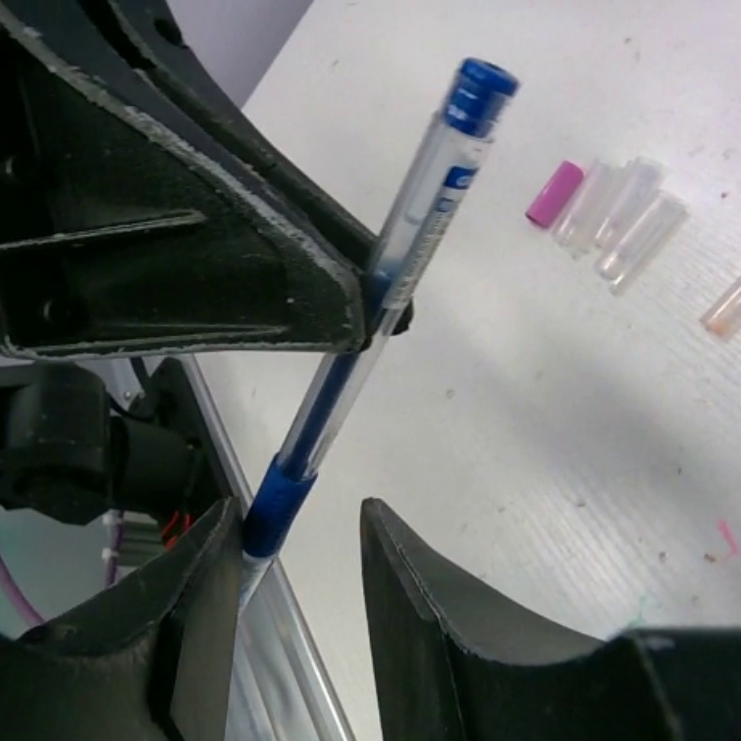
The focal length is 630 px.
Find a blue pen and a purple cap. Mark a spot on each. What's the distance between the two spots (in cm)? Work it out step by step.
Blue pen: at (458, 137), depth ~ 8.7 cm
Purple cap: at (566, 180), depth ~ 30.4 cm
Offset across the image ~ 12.6 cm
Depth offset = 30.4 - 8.7 = 21.7 cm
Distance = sqrt(offset across the image**2 + depth offset**2) = sqrt(12.6**2 + 21.7**2) = 25.1 cm
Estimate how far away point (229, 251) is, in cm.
11.0
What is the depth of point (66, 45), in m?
0.108
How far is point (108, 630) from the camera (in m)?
0.074
